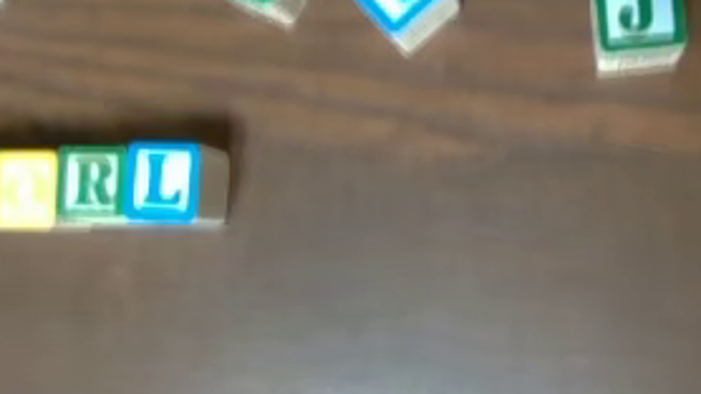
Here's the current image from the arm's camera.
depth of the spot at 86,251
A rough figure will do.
0.36 meters

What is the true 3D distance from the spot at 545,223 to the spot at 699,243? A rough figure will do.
0.06 meters

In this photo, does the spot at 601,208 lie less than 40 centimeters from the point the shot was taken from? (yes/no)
Yes

